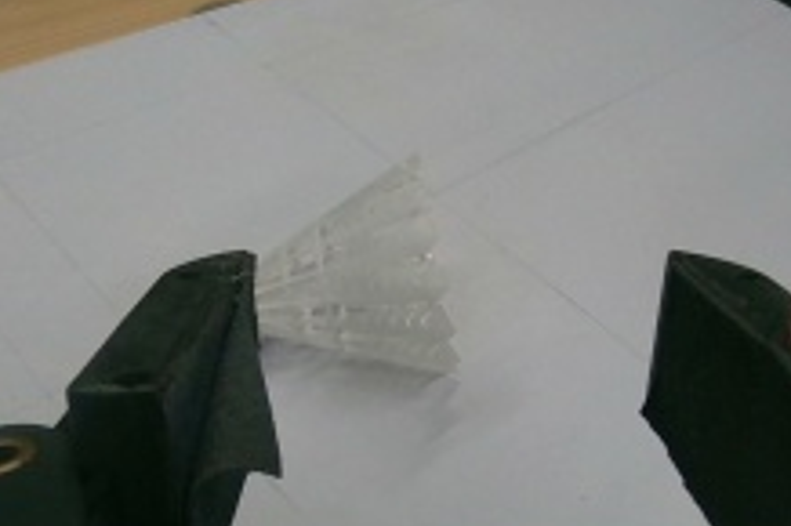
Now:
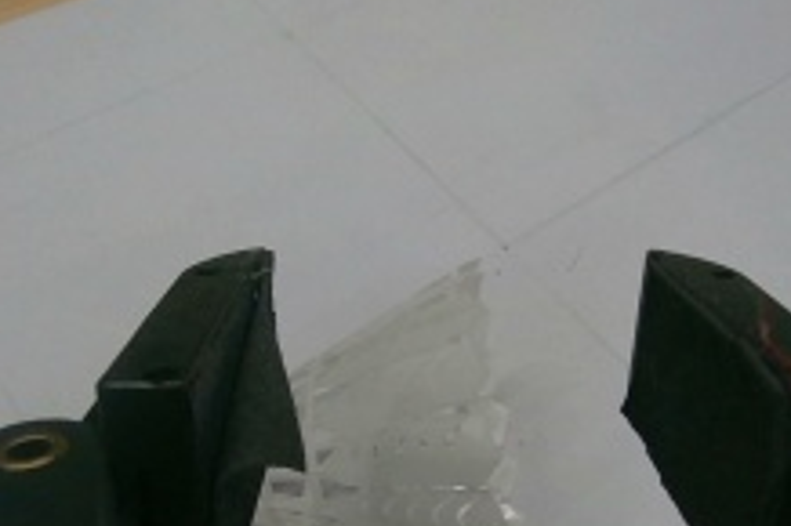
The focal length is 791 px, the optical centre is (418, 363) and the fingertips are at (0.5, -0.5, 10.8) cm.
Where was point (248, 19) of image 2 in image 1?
[235, 57]
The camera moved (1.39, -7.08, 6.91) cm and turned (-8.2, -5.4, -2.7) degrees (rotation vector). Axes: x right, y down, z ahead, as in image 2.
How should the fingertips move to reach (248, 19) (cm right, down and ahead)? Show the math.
In image 1: (235, 57)
Lens distortion: small
Without the rotation = (235, 57) rotated by (8.2, 5.4, 2.7) degrees = (320, -82)
Parallax in y = -82 − 19 = -101 px
Pixels from centre = -82 − 363 = -445 px
Depth = (focal length × move down − pixels from centre × move ahead) ÷ parallax = (791 × (-7.08) − (-445) × 6.91) ÷ (-101) = (-5600.28 − (-3074.95)) ÷ (-101) = -2525.33 ÷ (-101) = 25.0 cm
Right of the camera = (x − centre x) × depth ÷ focal length = (248 − 418) × 25.0 ÷ 791 = -5.4 cm
Down from the camera = (y − centre y) × depth ÷ focal length = (19 − 363) × 25.0 ÷ 791 = -10.9 cm
From the fingertips = (right, down, depth) − fingertips = (-5.4, -10.9, 25.0) − (0.5, -0.5, 10.8) = (-5.9, -10.4, 14.2) cm
Would closing now pinch that exact spot? no
